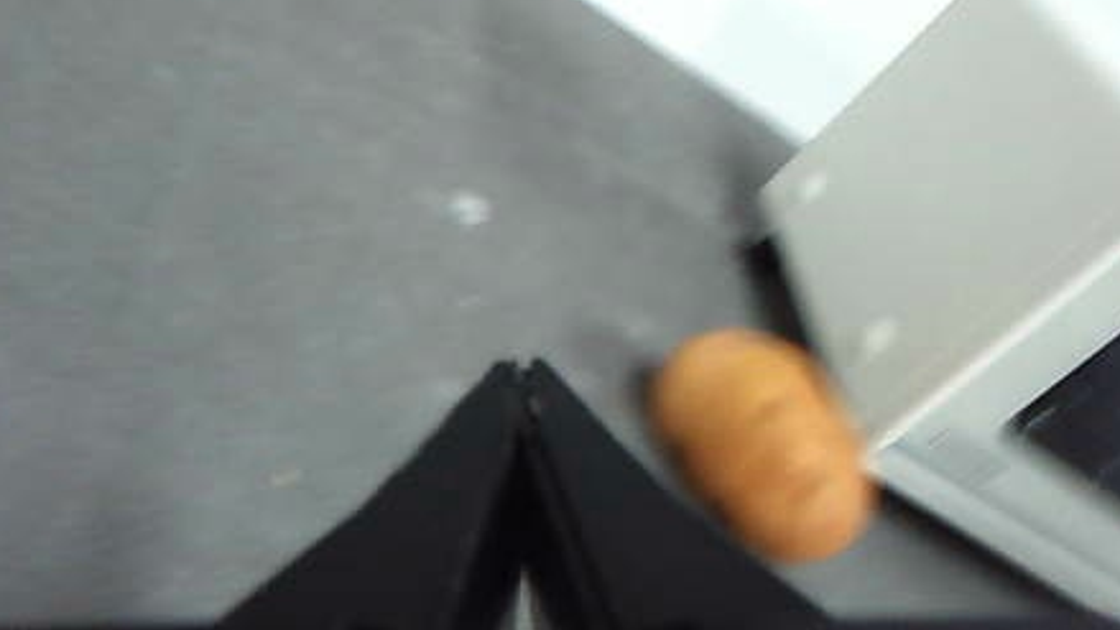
1. What's the orange-brown potato at (x=741, y=404)'s width, in millimeters? Digits only.
62
2. Tell me how long the orange-brown potato at (x=741, y=404) is, end to end. I need it in millimeters. Digits only.
89
